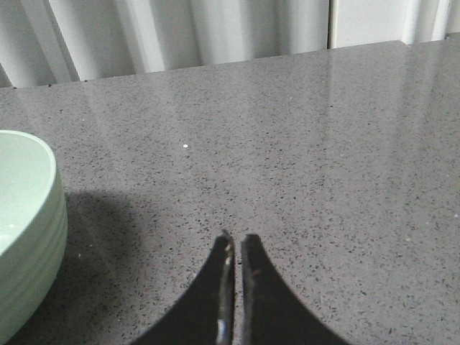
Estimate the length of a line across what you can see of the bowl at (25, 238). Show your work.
Real span ≈ 12.6 cm
Opposite edges: (33, 136), (33, 313)
Span in the image = 313 - 136 = 177 px
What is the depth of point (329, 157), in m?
0.369
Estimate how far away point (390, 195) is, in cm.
31.3
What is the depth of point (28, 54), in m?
0.631
